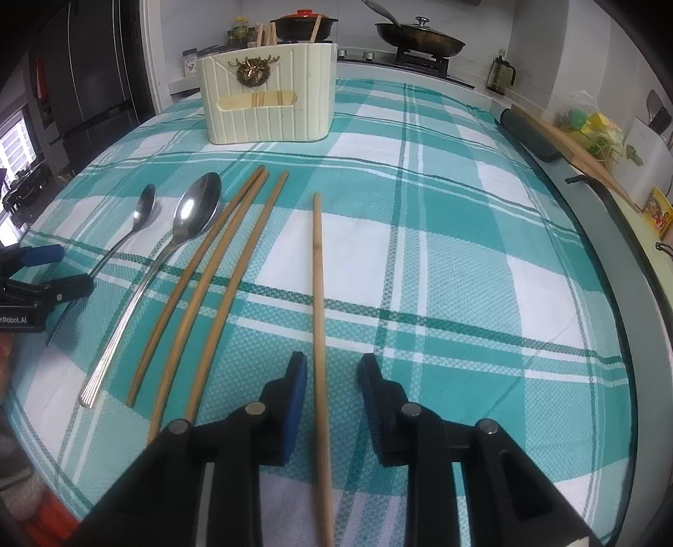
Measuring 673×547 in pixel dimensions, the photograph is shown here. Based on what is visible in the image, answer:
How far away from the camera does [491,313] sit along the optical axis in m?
0.144

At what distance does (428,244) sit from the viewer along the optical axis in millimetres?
175

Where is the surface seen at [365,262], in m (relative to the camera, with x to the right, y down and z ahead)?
(0.022, -0.018, 0.163)

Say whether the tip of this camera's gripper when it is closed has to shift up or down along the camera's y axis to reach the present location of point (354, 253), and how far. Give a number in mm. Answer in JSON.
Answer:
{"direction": "up", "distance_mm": 61}

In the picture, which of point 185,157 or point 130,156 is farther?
point 130,156

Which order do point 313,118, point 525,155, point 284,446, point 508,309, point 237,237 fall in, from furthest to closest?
point 525,155 > point 313,118 > point 237,237 > point 508,309 > point 284,446

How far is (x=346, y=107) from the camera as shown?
0.363m

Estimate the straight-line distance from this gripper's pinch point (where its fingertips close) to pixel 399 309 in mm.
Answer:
49

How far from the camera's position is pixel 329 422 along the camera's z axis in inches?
4.27

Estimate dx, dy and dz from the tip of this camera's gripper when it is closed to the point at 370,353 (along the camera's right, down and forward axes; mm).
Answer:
(19, -5, 0)

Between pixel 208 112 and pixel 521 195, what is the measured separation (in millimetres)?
391

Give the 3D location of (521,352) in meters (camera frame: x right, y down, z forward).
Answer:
(0.120, 0.039, 0.128)

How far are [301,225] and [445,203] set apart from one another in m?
0.130

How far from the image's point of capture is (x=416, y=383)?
0.120 meters

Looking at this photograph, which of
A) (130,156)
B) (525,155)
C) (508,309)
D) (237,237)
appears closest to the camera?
(508,309)

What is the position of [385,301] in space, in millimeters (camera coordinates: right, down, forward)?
(31, 6, 148)

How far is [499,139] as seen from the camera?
1.203ft

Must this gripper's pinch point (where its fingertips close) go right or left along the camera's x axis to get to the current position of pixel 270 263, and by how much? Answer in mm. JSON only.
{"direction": "left", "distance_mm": 40}

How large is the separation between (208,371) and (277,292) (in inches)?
2.36

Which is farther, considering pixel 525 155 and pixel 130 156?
pixel 525 155

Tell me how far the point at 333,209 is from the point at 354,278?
0.219ft

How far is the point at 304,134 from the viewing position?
258 mm

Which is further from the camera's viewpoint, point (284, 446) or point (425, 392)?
point (425, 392)

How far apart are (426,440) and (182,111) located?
2.225 feet

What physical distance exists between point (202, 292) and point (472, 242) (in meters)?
0.196

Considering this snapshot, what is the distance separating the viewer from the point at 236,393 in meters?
0.114

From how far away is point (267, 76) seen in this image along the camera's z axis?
0.638 feet
